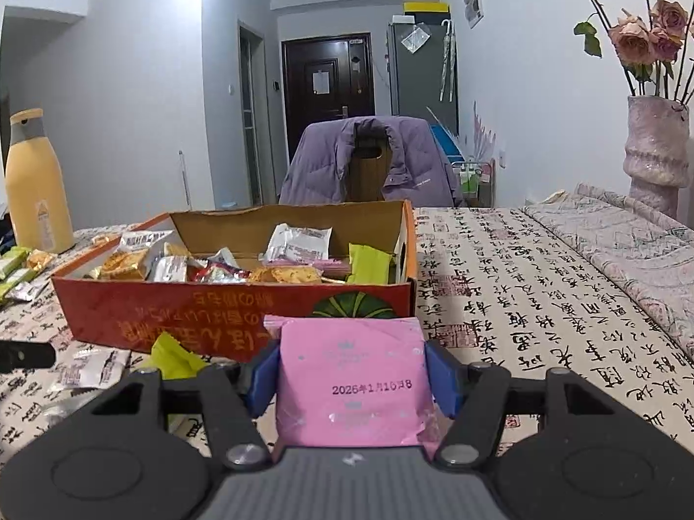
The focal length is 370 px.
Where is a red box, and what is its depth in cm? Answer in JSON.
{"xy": [219, 320], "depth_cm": 23.5}
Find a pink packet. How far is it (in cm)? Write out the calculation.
Location: (352, 382)
Opposite edges: (278, 385), (429, 387)
Size in the image = sqrt((429 - 278)^2 + (387 - 385)^2) = 151 px
Real size ≈ 5.0 cm
Distance = focal length * real size / size in the image = 370 * 5.0 / 151 = 12.3 cm
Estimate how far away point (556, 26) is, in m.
0.899
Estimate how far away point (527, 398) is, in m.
0.081
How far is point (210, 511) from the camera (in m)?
0.041
